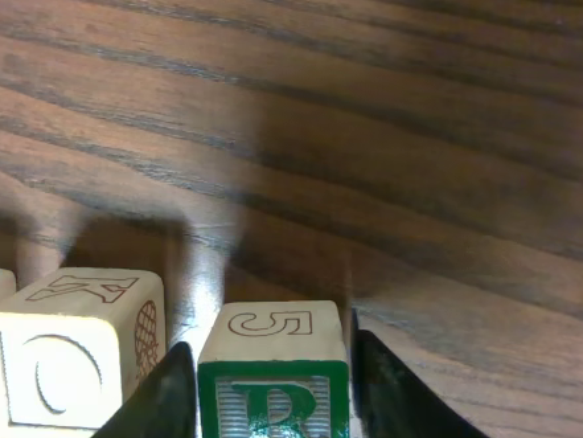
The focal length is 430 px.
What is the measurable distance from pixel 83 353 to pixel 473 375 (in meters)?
0.096

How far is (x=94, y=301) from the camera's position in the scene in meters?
0.090

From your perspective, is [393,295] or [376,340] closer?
[376,340]

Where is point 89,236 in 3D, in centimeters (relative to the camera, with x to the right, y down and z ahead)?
(-5.4, 0.5, 11.0)

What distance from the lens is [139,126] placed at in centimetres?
10.5

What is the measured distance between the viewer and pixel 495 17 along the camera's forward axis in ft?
0.328

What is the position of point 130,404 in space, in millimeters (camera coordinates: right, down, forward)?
(-26, 30, 67)

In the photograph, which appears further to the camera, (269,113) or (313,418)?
(269,113)

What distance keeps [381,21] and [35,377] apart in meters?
0.109

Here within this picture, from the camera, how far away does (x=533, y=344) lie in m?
0.114

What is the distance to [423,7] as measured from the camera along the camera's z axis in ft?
0.327

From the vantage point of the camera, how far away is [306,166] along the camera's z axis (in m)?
0.106

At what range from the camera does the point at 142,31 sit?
101mm

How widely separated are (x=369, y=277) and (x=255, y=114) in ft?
0.164

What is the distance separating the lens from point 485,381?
0.116m

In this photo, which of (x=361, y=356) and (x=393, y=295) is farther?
(x=393, y=295)

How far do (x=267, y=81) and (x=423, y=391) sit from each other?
74 millimetres

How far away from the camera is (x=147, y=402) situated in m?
0.067

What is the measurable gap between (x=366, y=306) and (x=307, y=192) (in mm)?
33

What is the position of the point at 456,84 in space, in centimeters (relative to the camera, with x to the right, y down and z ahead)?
(3.8, -3.2, 10.3)

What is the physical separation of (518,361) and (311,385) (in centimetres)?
6.4
